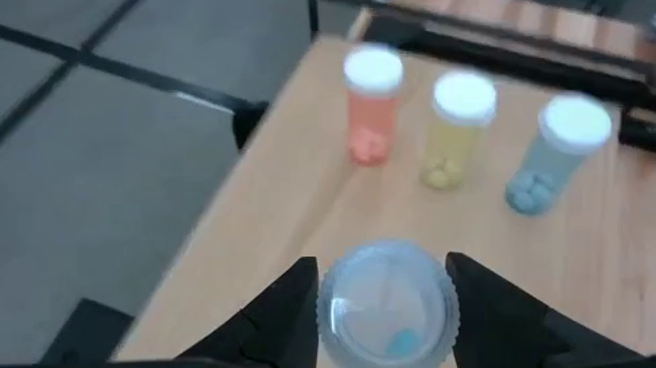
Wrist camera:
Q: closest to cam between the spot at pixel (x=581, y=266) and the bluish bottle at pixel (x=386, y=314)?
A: Between the spot at pixel (x=581, y=266) and the bluish bottle at pixel (x=386, y=314), the one closer to the camera is the bluish bottle at pixel (x=386, y=314).
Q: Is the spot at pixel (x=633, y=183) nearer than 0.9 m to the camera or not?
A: Yes
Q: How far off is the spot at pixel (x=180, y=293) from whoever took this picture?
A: In this image, the depth of the spot at pixel (x=180, y=293) is roughly 0.203 m.
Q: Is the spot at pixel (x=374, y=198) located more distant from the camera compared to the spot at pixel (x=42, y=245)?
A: No
